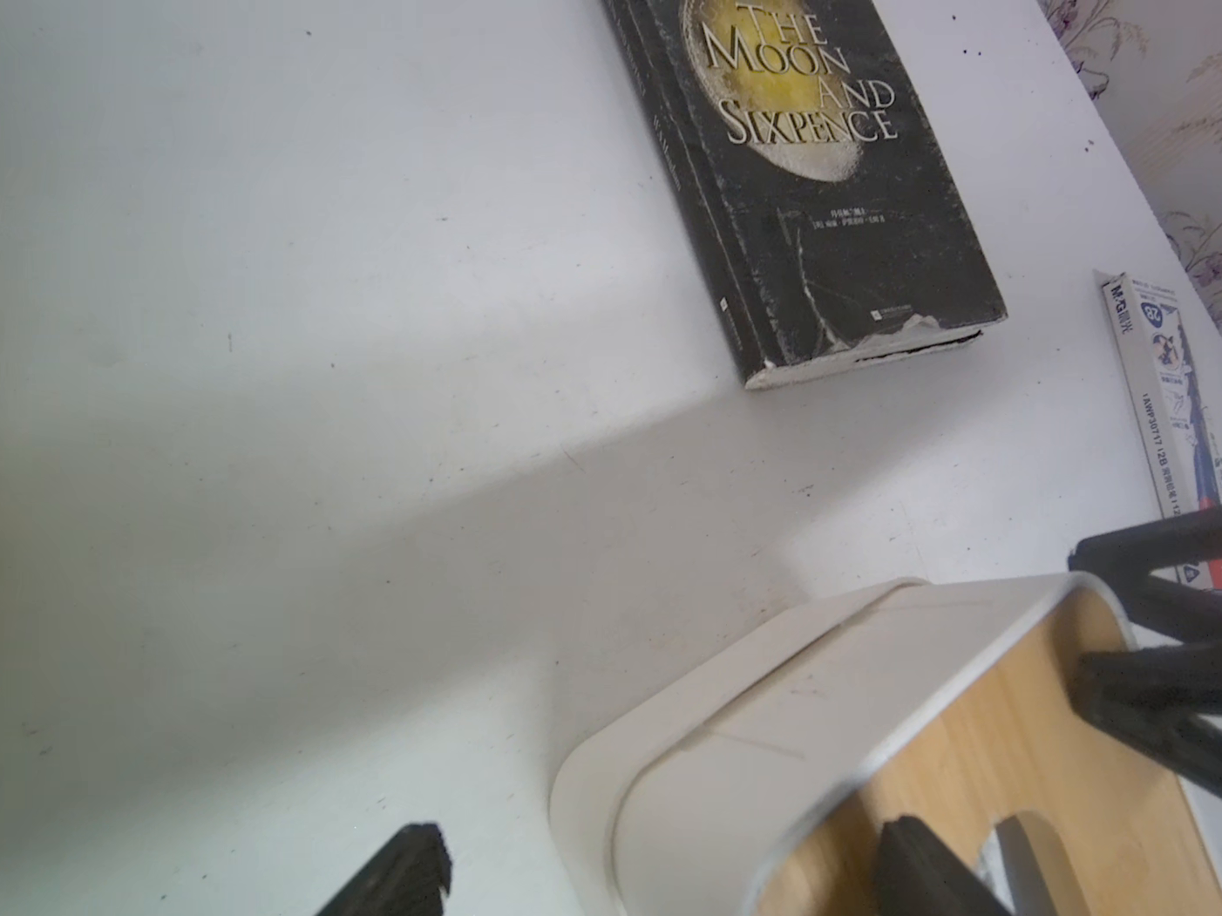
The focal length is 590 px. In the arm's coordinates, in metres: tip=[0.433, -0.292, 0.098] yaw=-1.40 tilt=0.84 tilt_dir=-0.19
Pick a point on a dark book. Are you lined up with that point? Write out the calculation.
Dark book: at (833, 237)
Where the gripper would land if lowered vertically: (623, 825)
Gap right in the picture ≈ 0.108 m
Gap up in the picture ≈ 0.205 m
Picture right, in the arm's axes = (cos(yaw), sin(yaw)) = (cos(-1.40), sin(-1.40)) = (0.170, -0.985)
Picture up, in the arm's axes = (-sin(yaw), cos(yaw)) = (0.985, 0.170)
Move = gap right × picture right + gap up × picture up = 0.108 × (0.170, -0.985) + 0.205 × (0.985, 0.170) = (0.220, -0.072) m
Goal = tip + move = (0.433, -0.292) + (0.220, -0.072) = (0.653, -0.364) m
Length of the move = √(0.220² + (-0.072)²) = 0.231 m
Lined up (within 0.02 m)? 0.231 ≥ 0.02, so no
